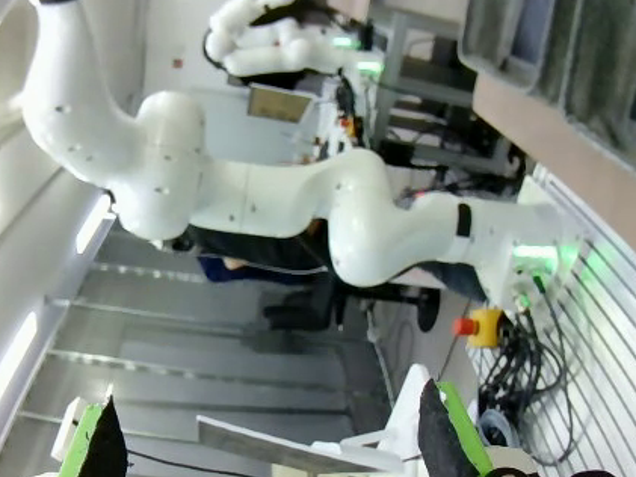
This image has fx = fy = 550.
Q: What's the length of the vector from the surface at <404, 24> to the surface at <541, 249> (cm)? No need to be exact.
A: 147 centimeters
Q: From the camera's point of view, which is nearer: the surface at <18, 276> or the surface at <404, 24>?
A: the surface at <404, 24>
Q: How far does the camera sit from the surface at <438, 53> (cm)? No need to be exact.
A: 266 centimeters
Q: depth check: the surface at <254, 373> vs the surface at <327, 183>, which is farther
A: the surface at <254, 373>
